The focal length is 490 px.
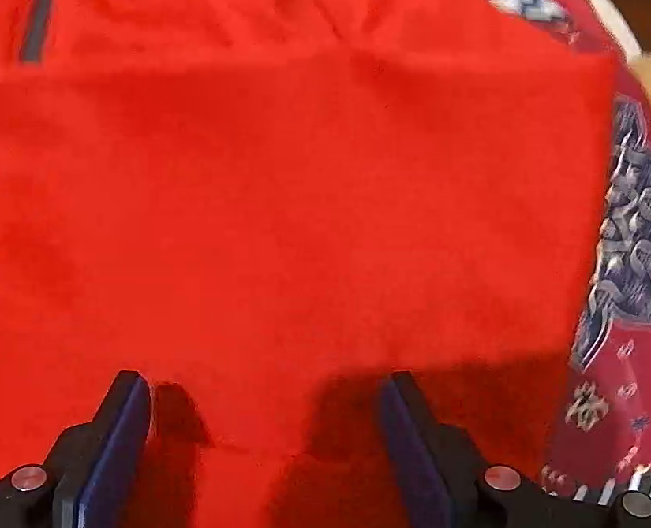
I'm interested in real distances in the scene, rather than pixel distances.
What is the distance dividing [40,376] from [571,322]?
0.15 metres

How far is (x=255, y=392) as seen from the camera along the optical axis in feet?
0.38

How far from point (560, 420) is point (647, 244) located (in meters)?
0.07

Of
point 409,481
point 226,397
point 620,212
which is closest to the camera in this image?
point 409,481

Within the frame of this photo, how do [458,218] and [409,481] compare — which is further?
[458,218]

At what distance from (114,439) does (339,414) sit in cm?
5.5

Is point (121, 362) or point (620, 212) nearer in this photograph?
point (121, 362)

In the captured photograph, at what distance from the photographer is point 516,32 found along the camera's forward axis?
0.555 feet

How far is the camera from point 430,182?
0.13 meters

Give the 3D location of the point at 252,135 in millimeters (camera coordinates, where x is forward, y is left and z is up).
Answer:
(128, 19, 35)

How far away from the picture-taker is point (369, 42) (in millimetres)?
174

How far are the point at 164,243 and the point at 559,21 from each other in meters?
0.22

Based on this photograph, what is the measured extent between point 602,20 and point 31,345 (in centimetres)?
35.0

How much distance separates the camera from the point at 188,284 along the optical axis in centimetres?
12.0

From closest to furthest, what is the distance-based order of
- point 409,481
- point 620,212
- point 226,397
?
1. point 409,481
2. point 226,397
3. point 620,212

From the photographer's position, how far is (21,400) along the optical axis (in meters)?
0.11

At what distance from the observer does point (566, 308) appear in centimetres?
12.5

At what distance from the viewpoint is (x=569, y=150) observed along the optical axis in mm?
130

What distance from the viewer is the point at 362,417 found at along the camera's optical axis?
11.4cm

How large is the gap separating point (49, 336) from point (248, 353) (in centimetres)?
5.5

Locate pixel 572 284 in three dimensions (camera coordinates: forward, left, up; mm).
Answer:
(127, -71, -6)

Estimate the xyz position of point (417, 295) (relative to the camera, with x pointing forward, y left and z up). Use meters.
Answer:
(0.124, -0.024, -0.008)

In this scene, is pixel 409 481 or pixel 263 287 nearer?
pixel 409 481
